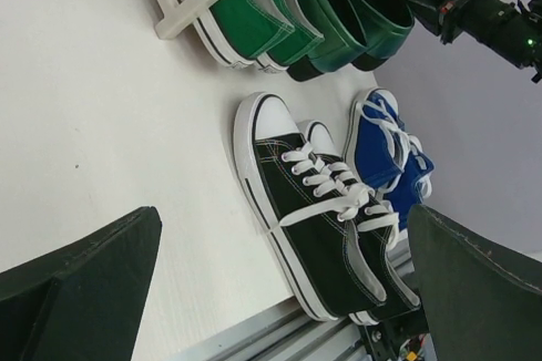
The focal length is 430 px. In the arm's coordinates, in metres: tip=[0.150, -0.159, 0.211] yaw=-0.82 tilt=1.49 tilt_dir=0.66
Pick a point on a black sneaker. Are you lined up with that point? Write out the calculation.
Black sneaker: pixel (304, 210)
Going straight down, the gripper lands at: (34, 311)
Error right in the picture ≈ 0.204 m
Error up in the picture ≈ 0.131 m
Picture right, in the arm's axes = (cos(yaw), sin(yaw)) = (cos(-0.82), sin(-0.82)) = (0.682, -0.731)
Picture up, in the arm's axes = (-sin(yaw), cos(yaw)) = (0.731, 0.682)
Move = error right * picture right + error up * picture up = 0.204 * (0.682, -0.731) + 0.131 * (0.731, 0.682) = (0.235, -0.060) m
New position = tip + move = (0.150, -0.159) + (0.235, -0.060) = (0.385, -0.219) m
Length of the move = sqrt(0.235^2 + (-0.060)^2) = 0.243 m
Lined up (within 0.02 m)? 0.243 >= 0.02, so no
